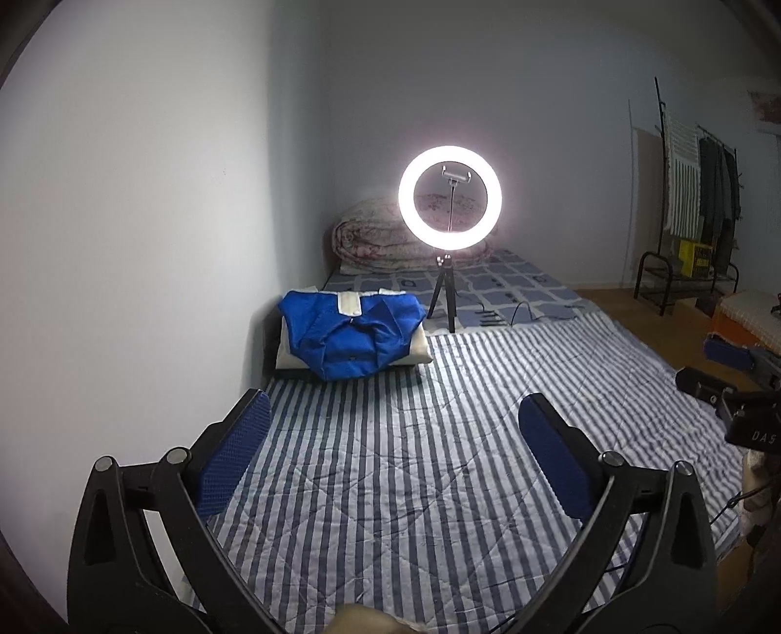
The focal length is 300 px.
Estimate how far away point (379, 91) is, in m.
1.390
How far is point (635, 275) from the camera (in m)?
1.943
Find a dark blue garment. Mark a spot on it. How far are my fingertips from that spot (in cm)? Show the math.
Where the fingertips would meet: pixel (390, 389), depth ≈ 13.1 cm
Dark blue garment: pixel (340, 346), depth ≈ 58.0 cm
Ahead = object depth − fingertip depth = 58.0 − 13.1 = 44.9 cm
Right of the fingertips ≈ -9.8 cm
Down from the fingertips ≈ 3.5 cm
Distance = √(ahead² + right² + down²) = √(44.9² + (-9.8)² + 3.5²) = 46.1 cm
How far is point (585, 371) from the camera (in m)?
0.578
